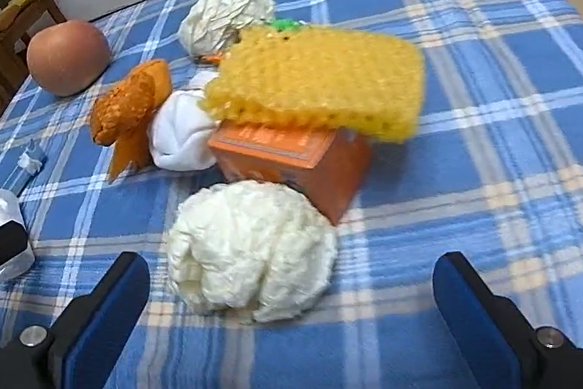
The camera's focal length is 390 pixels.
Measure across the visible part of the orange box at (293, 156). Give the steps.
Actual span: about 6.4 cm
Endpoints: (220, 125), (360, 185)
Apparent span = sqrt((360 - 220)^2 + (185 - 125)^2) = 152 px
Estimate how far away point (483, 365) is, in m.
0.075
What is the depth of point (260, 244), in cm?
12.7
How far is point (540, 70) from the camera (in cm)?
18.3
